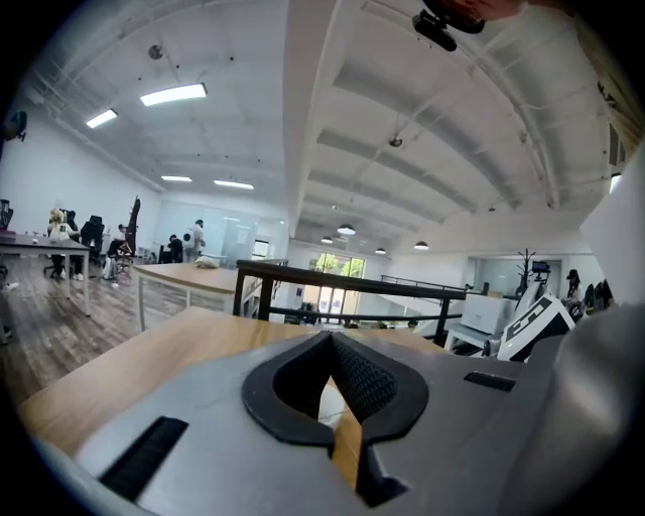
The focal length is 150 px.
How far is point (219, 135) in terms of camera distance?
268.9cm

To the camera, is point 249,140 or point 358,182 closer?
point 249,140

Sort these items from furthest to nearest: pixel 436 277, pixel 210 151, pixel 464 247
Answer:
1. pixel 436 277
2. pixel 464 247
3. pixel 210 151

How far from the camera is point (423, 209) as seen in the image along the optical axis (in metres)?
4.924

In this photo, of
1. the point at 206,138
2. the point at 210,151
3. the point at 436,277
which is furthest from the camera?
the point at 436,277

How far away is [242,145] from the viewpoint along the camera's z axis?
3135mm

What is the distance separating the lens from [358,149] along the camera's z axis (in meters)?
2.905

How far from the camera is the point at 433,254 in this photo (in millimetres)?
5372

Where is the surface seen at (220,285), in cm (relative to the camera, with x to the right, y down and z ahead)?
(-80.5, 22.0, 102.6)

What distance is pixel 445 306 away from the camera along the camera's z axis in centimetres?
107.8

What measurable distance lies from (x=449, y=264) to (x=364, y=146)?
501.2cm

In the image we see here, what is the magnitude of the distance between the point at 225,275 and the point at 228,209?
4.576 meters

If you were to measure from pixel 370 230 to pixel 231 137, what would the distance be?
5.880 metres

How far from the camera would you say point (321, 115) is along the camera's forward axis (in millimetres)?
2177

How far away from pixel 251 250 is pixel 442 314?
523.1 cm

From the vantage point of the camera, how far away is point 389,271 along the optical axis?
6.960 m

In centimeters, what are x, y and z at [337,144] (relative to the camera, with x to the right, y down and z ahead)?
(25.8, -241.9, 282.9)

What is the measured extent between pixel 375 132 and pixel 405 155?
0.923 metres

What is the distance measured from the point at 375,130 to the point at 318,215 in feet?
13.413

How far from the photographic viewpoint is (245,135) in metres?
2.780

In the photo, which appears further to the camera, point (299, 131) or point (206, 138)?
point (206, 138)

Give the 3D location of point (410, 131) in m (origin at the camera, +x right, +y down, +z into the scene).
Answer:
(1.524, -2.242, 2.039)
